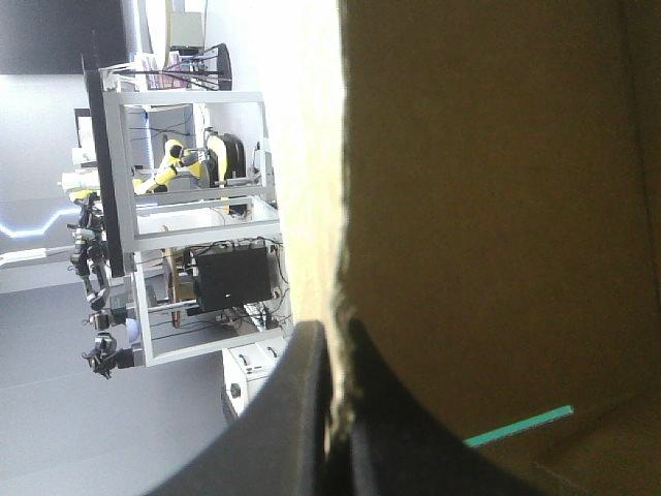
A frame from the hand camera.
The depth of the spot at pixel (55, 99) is 3.78 m.
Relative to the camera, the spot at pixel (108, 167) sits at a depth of 1.48 m.
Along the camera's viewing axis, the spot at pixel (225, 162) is 3.82 m out.
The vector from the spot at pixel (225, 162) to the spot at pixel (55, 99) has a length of 1.32 m.
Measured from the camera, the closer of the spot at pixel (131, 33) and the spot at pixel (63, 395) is the spot at pixel (63, 395).
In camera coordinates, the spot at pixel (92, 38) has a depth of 3.74 m.
